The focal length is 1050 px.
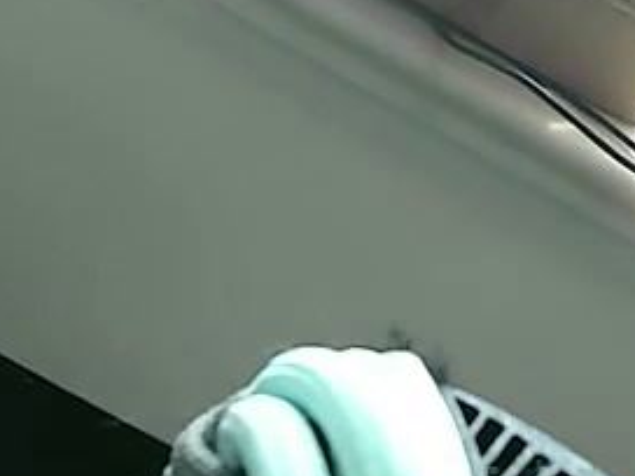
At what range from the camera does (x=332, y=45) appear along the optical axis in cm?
42.3

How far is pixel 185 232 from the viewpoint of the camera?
1.583 ft

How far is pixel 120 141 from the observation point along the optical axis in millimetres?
471

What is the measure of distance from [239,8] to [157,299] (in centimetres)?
14.8

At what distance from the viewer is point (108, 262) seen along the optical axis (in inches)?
19.75

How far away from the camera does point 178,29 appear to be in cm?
43.9

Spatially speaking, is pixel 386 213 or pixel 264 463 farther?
pixel 386 213

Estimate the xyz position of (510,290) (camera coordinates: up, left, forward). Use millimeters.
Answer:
(-23, -83, 450)

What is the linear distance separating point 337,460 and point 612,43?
1.204 ft

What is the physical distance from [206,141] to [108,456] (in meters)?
0.178

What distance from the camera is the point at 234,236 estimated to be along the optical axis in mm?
477

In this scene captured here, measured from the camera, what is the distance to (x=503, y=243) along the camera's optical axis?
440 mm

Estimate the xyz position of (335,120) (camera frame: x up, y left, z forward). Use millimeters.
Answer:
(48, -7, 437)

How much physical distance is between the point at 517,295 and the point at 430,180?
0.210 ft

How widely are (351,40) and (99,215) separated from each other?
146 mm

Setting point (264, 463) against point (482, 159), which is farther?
point (482, 159)

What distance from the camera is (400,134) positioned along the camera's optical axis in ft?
1.413

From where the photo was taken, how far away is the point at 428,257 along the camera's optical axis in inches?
17.87

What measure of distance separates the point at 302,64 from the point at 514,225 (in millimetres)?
109

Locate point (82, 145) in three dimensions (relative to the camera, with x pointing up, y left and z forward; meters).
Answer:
(0.039, 0.098, 0.477)
